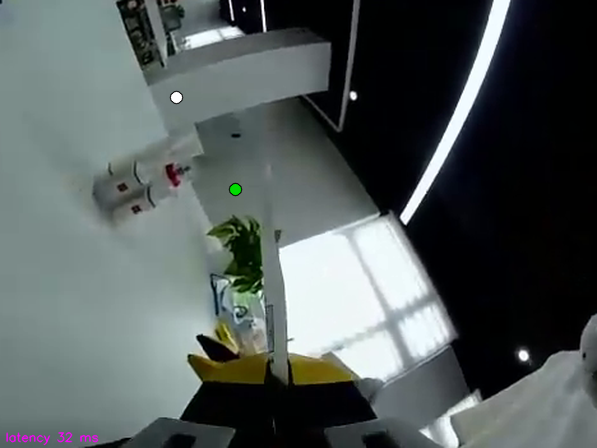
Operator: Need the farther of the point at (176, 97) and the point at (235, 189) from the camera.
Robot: the point at (235, 189)
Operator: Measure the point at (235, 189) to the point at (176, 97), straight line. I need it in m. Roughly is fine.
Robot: approx. 1.3 m
